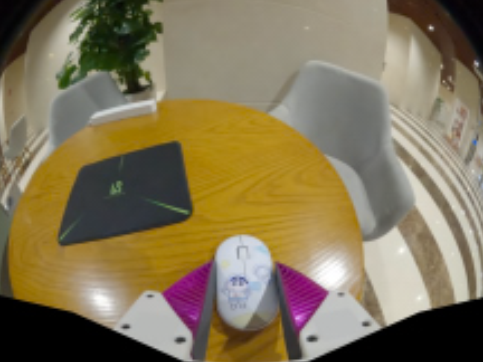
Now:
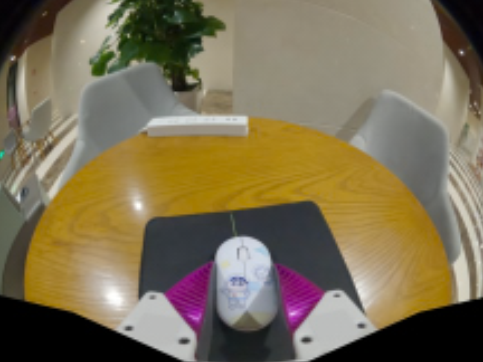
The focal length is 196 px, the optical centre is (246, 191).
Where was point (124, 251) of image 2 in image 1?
[65, 189]
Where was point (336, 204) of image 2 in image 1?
[198, 142]
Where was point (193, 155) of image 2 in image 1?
[114, 131]
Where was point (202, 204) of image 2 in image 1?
[109, 156]
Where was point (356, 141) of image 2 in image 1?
[278, 111]
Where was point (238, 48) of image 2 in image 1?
[167, 48]
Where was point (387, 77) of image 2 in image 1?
[315, 49]
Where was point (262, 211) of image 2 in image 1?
[141, 152]
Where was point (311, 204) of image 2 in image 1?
[176, 143]
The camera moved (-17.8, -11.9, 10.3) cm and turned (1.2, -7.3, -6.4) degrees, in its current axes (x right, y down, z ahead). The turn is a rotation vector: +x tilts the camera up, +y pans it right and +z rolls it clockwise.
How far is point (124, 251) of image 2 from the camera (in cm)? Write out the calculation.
In image 1: (65, 189)
Lens distortion: too large to triangulate
Depth by eye ≈ 21.4 cm
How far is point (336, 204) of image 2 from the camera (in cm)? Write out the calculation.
In image 1: (198, 142)
Lens distortion: too large to triangulate
Depth by eye ≈ 28.6 cm
